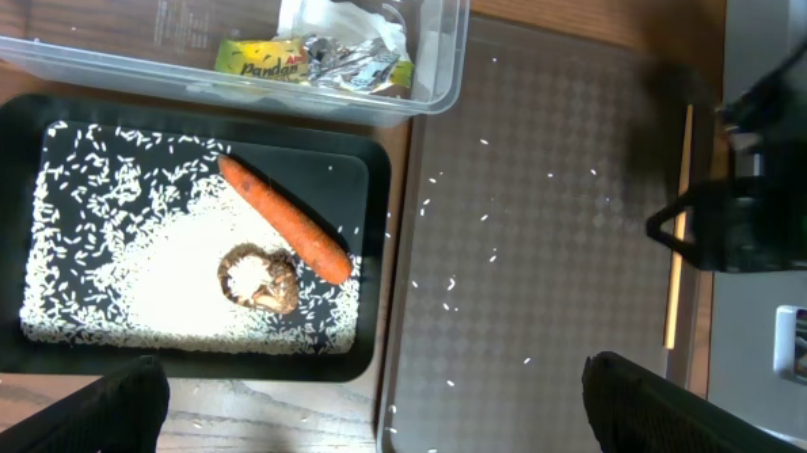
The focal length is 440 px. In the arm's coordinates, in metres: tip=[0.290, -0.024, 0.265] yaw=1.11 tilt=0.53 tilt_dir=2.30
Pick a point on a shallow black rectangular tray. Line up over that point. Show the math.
Shallow black rectangular tray: at (3, 350)
Where the gripper would land: (304, 271)
Offset right in the picture ≈ -0.216 m
Offset up in the picture ≈ -0.056 m
Picture right, in the arm's axes = (cos(yaw), sin(yaw)) = (cos(1.11), sin(1.11)) = (0.445, 0.896)
Picture up, in the arm's axes = (-sin(yaw), cos(yaw)) = (-0.896, 0.445)
Move = offset right × picture right + offset up × picture up = -0.216 × (0.445, 0.896) + (-0.056) × (-0.896, 0.445) = (-0.046, -0.218) m
Goal = tip + move = (0.290, -0.024) + (-0.046, -0.218) = (0.244, -0.242) m
Distance to move = √((-0.046)² + (-0.218)²) = 0.223 m
Lined up to begin with (within 0.02 m)? 0.223 ≥ 0.02, so no
